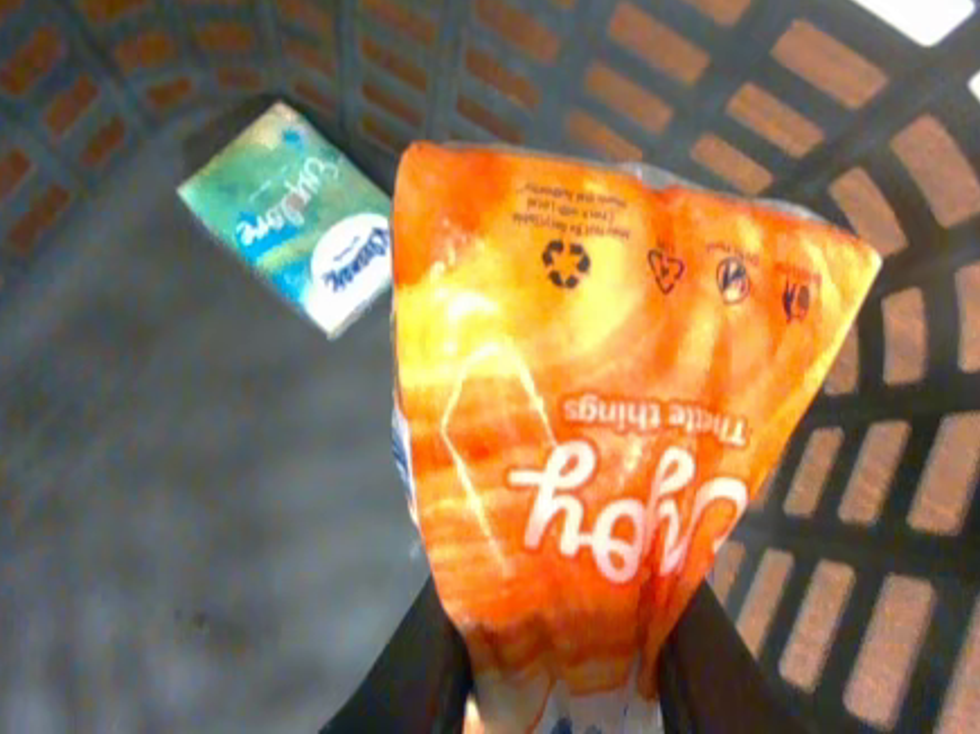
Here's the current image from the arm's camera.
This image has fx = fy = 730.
[request] Set the gripper width for the green wipes pack at [282, 197]: how wide is it?
[1] 2.7 inches
[2] 1.9 inches
[reply] 2
[request] How long is the green wipes pack at [282, 197] please?
[1] 2.9 inches
[2] 0.8 inches
[3] 1.2 inches
[4] 1.9 inches
[reply] 1
[request] Need depth of the orange pack at [627, 314] from the camera.
[1] 5.3 inches
[2] 2.8 inches
[reply] 2
[request] How far is the orange pack at [627, 314] from the green wipes pack at [282, 197]?
[1] 17.8 inches
[2] 8.6 inches
[3] 4.1 inches
[reply] 2
[request] How far is the green wipes pack at [282, 197] from me, looking through this camera?
[1] 21.4 inches
[2] 10.0 inches
[reply] 2
